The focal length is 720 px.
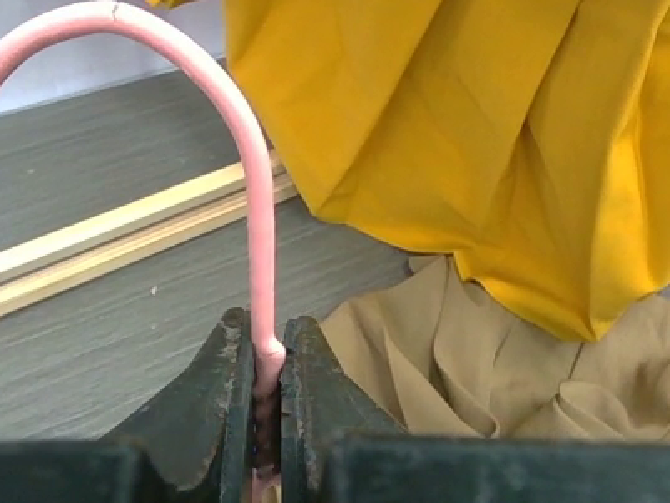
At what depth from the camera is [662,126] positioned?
322mm

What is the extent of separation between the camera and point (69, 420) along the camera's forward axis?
1.273ft

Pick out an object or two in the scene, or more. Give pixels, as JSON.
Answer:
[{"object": "pink hanger", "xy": [214, 79]}]

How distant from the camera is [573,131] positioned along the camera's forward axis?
1.119ft

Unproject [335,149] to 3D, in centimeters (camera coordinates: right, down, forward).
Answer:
(-0.1, -6.0, 42.9)

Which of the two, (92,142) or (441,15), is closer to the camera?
(441,15)

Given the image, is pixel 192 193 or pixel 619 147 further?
pixel 192 193

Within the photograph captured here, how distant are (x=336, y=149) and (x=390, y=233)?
8.3cm

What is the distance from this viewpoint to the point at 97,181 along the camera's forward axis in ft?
1.664

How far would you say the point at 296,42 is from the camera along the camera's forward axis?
0.403 metres

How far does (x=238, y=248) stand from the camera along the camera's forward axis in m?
0.471

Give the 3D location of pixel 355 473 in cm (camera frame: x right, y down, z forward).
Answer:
(0.1, 1.2, 3.8)

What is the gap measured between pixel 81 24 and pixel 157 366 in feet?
1.119

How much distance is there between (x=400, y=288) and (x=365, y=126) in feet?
0.340

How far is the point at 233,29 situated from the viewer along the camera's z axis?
0.409 metres

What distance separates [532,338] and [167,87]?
1.138 feet

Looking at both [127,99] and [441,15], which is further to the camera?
[127,99]

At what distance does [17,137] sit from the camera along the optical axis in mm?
528
